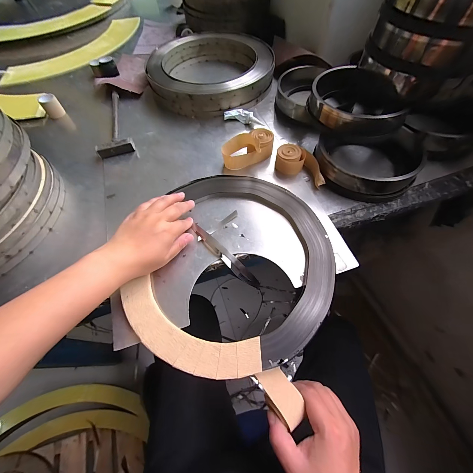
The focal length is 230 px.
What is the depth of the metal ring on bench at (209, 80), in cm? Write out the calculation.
Endpoints: (145, 73), (273, 73)
True span: about 33.1 cm
Span in pixels = 273 - 145 = 128 px
Depth = focal length * true span / span in pixels = 230 * 33.1 / 128 = 59.5 cm
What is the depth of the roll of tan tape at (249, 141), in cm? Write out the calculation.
Endpoints: (222, 156), (273, 139)
True span: about 10.9 cm
Span in pixels = sqrt((273 - 222)^2 + (156 - 139)^2) = 54 px
Depth = focal length * true span / span in pixels = 230 * 10.9 / 54 = 46.4 cm
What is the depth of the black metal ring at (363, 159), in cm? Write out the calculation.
Endpoints: (320, 170), (426, 160)
True span: about 19.7 cm
Span in pixels = sqrt((426 - 320)^2 + (170 - 160)^2) = 106 px
Depth = focal length * true span / span in pixels = 230 * 19.7 / 106 = 42.7 cm
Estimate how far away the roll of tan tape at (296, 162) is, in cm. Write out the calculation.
Endpoints: (274, 163), (325, 182)
True span: about 10.0 cm
Span in pixels = sqrt((325 - 274)^2 + (182 - 163)^2) = 54 px
Depth = focal length * true span / span in pixels = 230 * 10.0 / 54 = 42.6 cm
